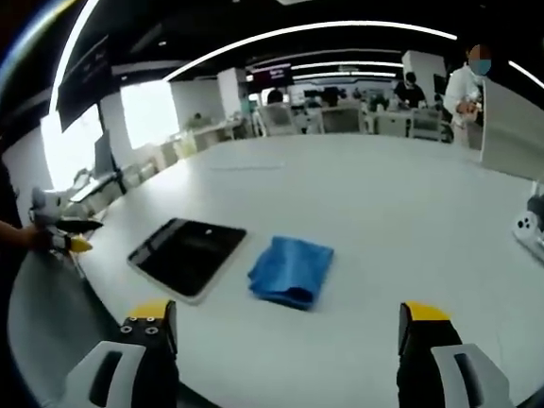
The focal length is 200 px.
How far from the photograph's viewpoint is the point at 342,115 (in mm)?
1753

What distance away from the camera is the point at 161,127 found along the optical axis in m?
4.530

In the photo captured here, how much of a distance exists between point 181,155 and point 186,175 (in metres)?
3.890

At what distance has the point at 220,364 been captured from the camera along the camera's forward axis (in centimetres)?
14.9

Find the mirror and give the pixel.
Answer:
[187, 255]

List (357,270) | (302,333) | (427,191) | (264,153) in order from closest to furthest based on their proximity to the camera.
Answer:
(302,333)
(357,270)
(427,191)
(264,153)

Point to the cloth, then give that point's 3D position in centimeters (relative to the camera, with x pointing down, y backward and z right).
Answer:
[292,271], at (7.9, -22.2, 2.4)

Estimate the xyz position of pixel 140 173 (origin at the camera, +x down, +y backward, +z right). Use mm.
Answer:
(-790, -4055, -3208)

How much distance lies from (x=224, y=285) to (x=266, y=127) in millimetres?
2271

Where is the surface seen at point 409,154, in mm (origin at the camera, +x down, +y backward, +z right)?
(-202, -624, 529)

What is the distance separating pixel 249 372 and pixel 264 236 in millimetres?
219

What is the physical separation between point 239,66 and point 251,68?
0.426 metres

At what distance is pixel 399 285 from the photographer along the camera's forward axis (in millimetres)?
193

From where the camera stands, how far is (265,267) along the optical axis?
0.821ft

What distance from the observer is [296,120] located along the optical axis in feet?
7.139

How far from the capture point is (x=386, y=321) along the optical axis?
158 millimetres

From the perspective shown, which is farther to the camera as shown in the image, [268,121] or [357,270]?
[268,121]

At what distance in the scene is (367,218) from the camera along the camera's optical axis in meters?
0.325

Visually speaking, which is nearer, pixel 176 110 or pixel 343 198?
pixel 343 198
